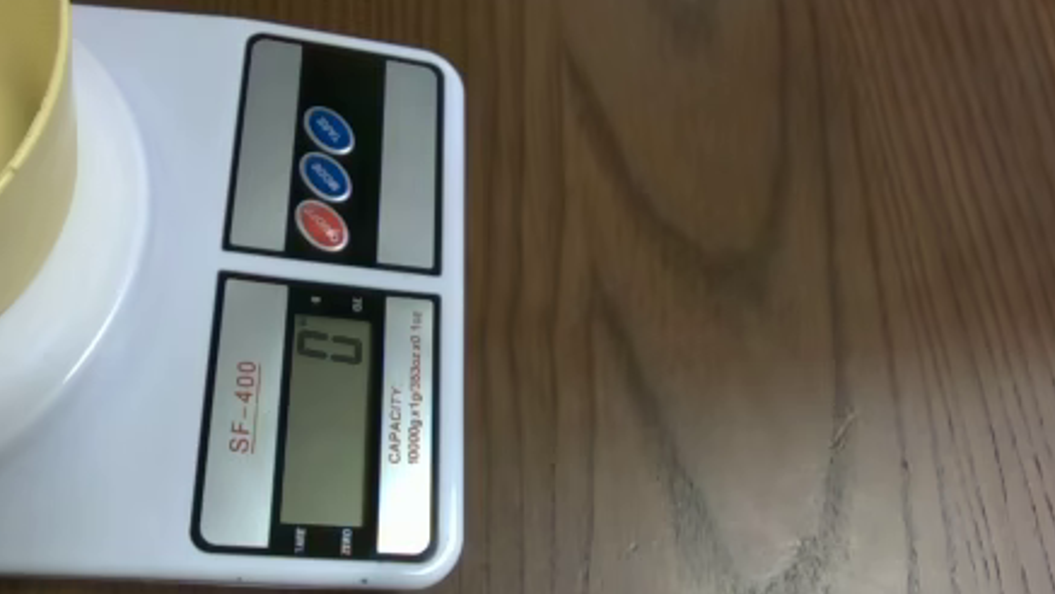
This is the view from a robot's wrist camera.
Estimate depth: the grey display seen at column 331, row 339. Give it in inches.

About 7.6 inches

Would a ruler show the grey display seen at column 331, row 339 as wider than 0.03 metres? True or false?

False

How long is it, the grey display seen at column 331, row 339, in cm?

About 5.1 centimetres

